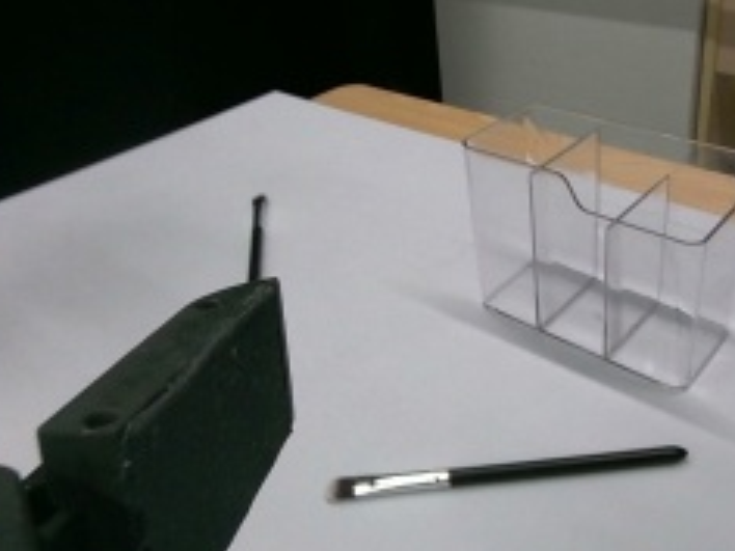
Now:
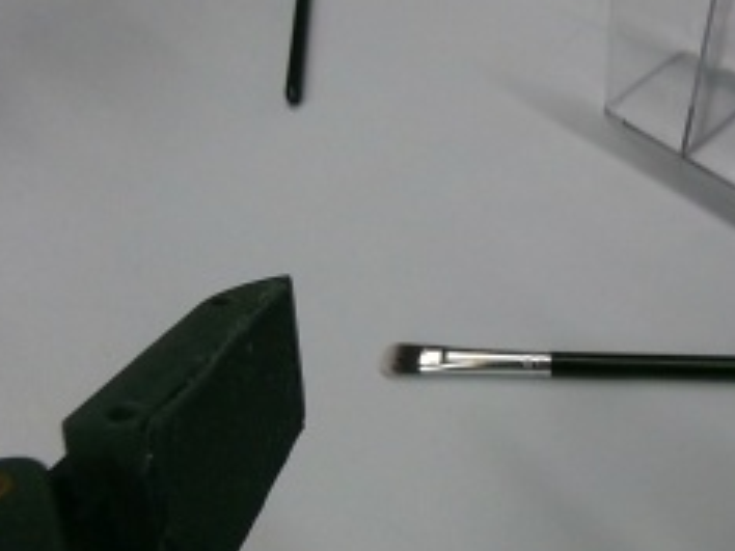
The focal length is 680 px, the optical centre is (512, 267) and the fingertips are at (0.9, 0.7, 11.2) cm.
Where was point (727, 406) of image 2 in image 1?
[579, 491]
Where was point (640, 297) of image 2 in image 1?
[513, 427]
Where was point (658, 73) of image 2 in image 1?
[521, 275]
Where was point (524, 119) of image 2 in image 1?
[425, 316]
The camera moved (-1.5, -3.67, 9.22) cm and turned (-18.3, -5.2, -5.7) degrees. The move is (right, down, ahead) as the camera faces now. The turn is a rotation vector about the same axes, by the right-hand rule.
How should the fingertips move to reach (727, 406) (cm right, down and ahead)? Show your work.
In image 1: (579, 491)
Lens distortion: small
Corrected for the turn = (579, 491) rotated by (18.3, 5.2, 5.7) degrees = (626, 276)
Parallax in y = 276 − 406 = -130 px
Pixels from centre = 276 − 267 = 9 px
Depth = (focal length × move down − pixels from centre × move ahead) ÷ parallax = (680 × (-3.67) − 9 × 9.22) ÷ (-130) = (-2495.6 − 82.98) ÷ (-130) = -2578.58 ÷ (-130) = 19.8 cm
Right of the camera = (x − centre x) × depth ÷ focal length = (727 − 512) × 19.8 ÷ 680 = 6.3 cm
Down from the camera = (y − centre y) × depth ÷ focal length = (406 − 267) × 19.8 ÷ 680 = 4.0 cm
Offset = (right, down, depth) − fingertips = (6.3, 4.0, 19.8) − (0.9, 0.7, 11.2) = (5.4, 3.3, 8.6) cm
Is that point where the fingertips would close? no
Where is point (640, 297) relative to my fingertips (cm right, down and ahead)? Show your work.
In image 1: (513, 427)
Lens distortion: small
Corrected for the turn = (513, 427) rotated by (18.3, 5.2, 5.7) degrees = (570, 210)
Parallax in y = 210 − 297 = -87 px
Pixels from centre = 210 − 267 = -57 px
Depth = (focal length × move down − pixels from centre × move ahead) ÷ parallax = (680 × (-3.67) − (-57) × 9.22) ÷ (-87) = (-2495.6 − (-525.54)) ÷ (-87) = -1970.06 ÷ (-87) = 22.6 cm
Right of the camera = (x − centre x) × depth ÷ focal length = (640 − 512) × 22.6 ÷ 680 = 4.3 cm
Down from the camera = (y − centre y) × depth ÷ focal length = (297 − 267) × 22.6 ÷ 680 = 1.0 cm
Offset = (right, down, depth) − fingertips = (4.3, 1.0, 22.6) − (0.9, 0.7, 11.2) = (3.4, 0.3, 11.4) cm
Is that point where the fingertips would close? no
